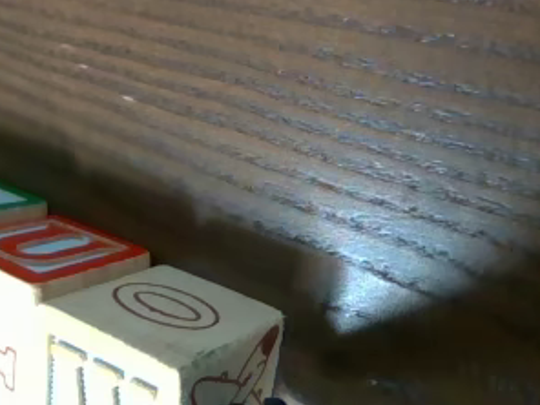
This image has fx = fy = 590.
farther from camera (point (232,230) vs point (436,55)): Point (232,230)
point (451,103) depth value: 3.4 in
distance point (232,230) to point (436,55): 1.8 in
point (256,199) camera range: 4.1 in
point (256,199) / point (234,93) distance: 0.7 in
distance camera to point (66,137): 4.9 in
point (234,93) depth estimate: 4.0 in
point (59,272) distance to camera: 3.8 in
